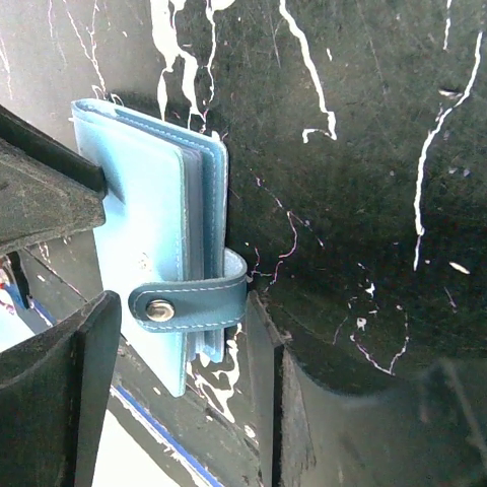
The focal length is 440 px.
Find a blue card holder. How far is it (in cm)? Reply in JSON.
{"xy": [171, 269], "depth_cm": 15.6}
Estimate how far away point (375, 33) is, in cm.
9.4
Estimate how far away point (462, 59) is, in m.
0.08
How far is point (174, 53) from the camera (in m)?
0.14
